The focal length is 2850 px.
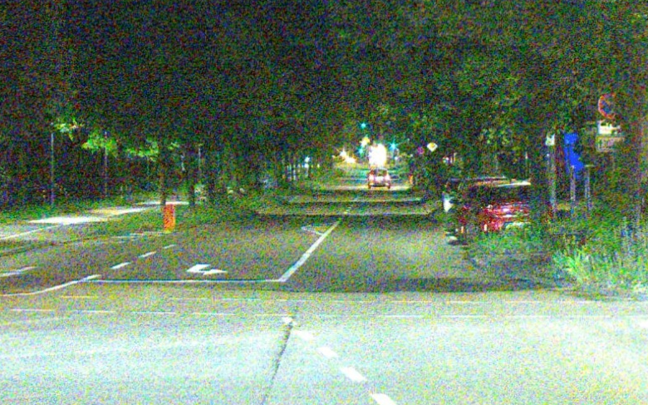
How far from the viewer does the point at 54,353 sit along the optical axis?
24552mm

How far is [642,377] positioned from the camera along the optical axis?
22397 millimetres

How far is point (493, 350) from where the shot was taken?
85.5ft

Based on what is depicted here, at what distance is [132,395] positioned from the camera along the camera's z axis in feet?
65.6

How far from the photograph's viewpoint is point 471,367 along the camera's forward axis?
23.6 metres

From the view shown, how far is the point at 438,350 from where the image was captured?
26.2 meters

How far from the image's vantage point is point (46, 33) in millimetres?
70244

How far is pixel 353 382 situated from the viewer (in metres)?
21.7

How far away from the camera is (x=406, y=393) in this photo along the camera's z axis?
2070 cm
